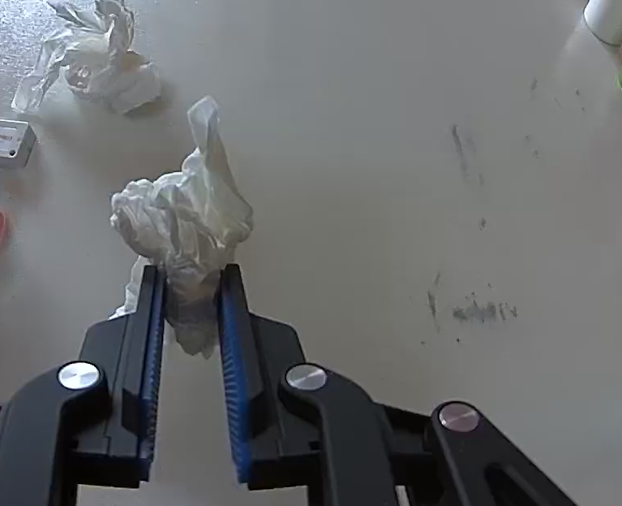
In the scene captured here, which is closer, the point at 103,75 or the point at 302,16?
the point at 103,75

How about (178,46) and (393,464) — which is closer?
(393,464)

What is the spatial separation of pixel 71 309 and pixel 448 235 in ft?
0.494

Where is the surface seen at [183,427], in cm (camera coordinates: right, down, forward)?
(-4.2, 6.3, 16.6)

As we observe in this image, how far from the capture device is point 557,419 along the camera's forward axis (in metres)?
0.177

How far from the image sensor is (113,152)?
19.9 centimetres

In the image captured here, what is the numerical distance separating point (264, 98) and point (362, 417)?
0.166 metres

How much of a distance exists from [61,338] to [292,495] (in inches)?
4.08

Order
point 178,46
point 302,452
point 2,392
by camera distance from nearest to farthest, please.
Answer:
1. point 302,452
2. point 2,392
3. point 178,46

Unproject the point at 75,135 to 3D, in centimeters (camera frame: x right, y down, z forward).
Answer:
(-10.4, -5.1, 20.0)

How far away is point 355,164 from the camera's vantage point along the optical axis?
0.674ft

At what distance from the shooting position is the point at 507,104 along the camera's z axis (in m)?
0.223

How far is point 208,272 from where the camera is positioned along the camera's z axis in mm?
114

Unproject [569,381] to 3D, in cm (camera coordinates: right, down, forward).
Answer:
(10.9, 5.6, 18.2)

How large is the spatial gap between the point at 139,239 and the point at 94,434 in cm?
5.5

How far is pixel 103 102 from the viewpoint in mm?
207

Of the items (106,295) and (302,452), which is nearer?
(302,452)

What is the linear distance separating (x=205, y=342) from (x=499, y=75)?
0.193m

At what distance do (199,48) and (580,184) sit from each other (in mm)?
196

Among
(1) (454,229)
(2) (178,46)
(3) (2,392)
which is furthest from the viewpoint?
(2) (178,46)

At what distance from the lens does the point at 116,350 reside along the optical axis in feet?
0.294

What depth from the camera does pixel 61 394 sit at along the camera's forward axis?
0.235 feet

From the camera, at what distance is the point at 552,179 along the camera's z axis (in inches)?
8.31
